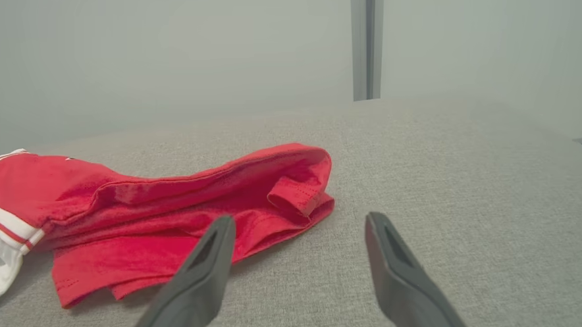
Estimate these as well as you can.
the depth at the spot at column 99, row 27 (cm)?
71.4 centimeters

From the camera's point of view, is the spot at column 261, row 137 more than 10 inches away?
Yes

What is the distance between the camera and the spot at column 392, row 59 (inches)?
30.1 inches

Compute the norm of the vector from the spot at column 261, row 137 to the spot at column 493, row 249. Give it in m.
0.264 meters

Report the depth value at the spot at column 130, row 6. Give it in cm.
69.8 centimeters

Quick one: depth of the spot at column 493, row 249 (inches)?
8.4 inches

